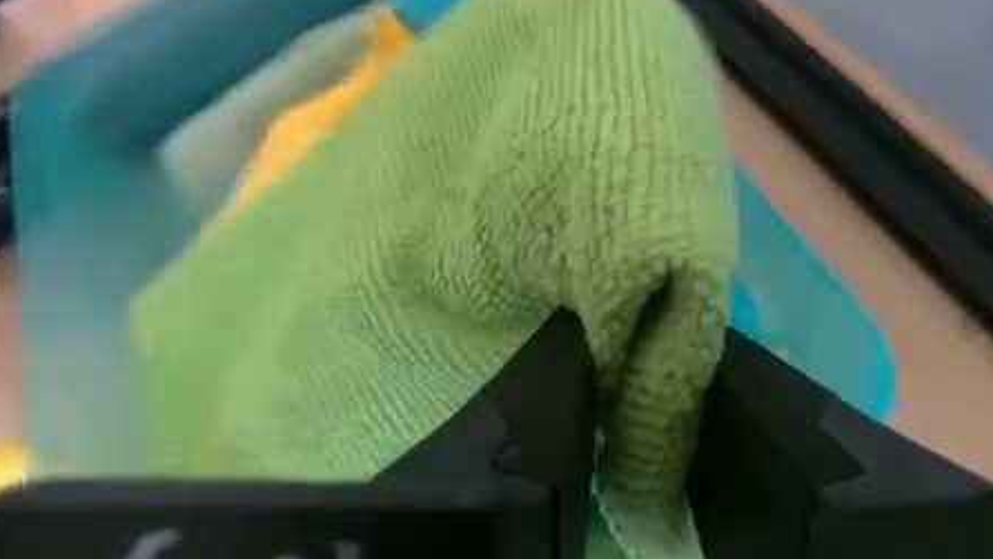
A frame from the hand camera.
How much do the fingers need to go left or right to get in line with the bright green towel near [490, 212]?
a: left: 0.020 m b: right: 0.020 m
a

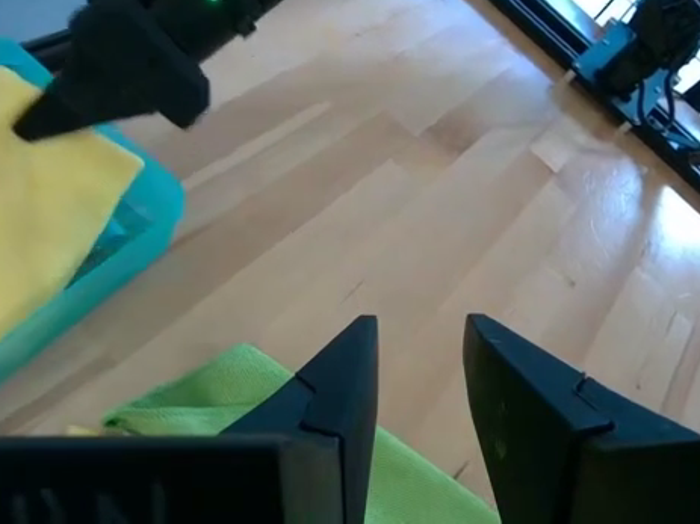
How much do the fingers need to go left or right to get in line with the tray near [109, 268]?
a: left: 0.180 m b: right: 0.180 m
a

